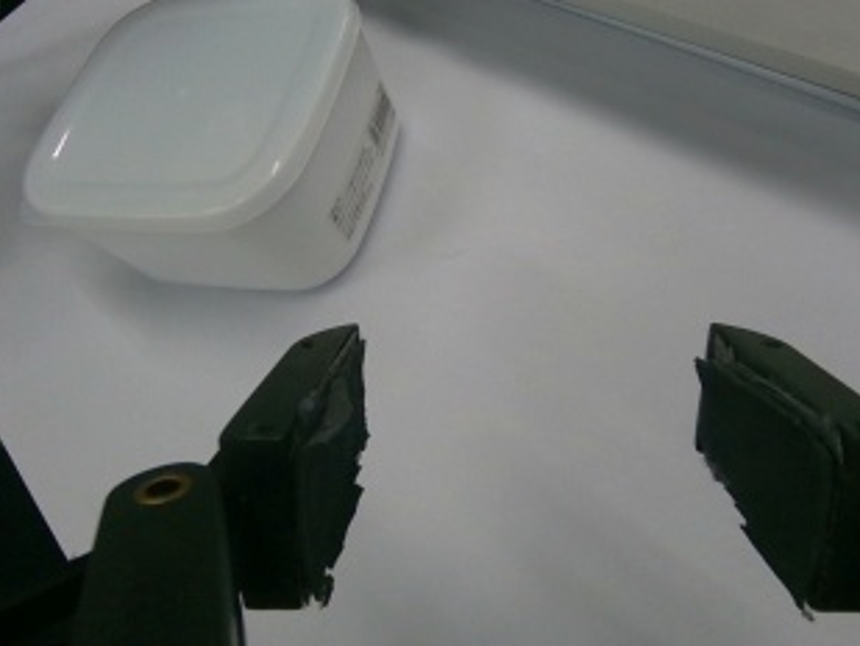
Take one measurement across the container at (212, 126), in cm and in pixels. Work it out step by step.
Real size ≈ 13.8 cm
Edges: (37, 146), (393, 146)
Apparent size = 393 - 37 = 356 px
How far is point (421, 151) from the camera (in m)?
0.27
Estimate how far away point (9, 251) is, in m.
0.32
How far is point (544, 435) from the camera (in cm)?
19.7
